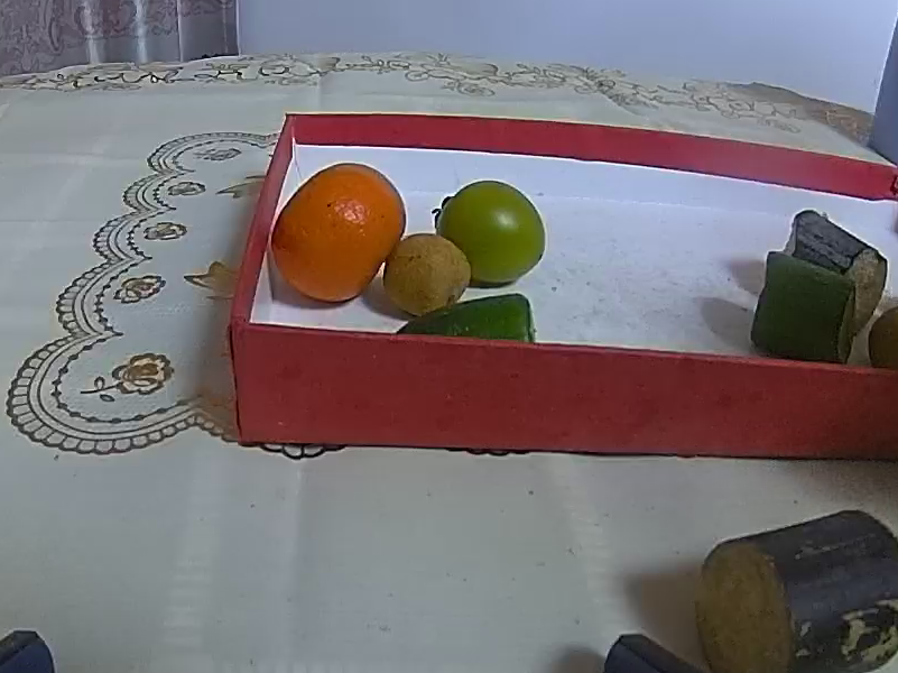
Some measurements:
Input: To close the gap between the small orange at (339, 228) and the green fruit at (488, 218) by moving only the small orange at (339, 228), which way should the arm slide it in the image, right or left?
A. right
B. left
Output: A
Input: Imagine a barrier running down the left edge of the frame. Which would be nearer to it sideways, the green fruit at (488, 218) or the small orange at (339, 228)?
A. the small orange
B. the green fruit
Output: A
